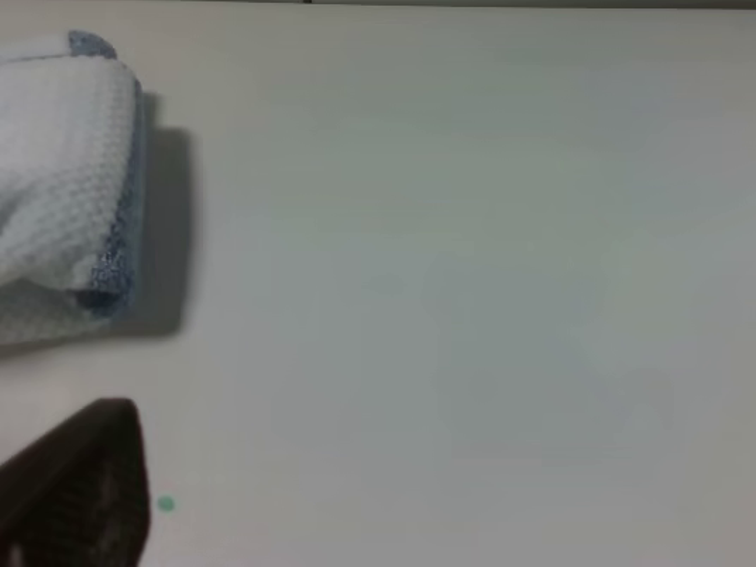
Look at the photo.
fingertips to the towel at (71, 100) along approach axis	368 millimetres
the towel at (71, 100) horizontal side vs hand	left
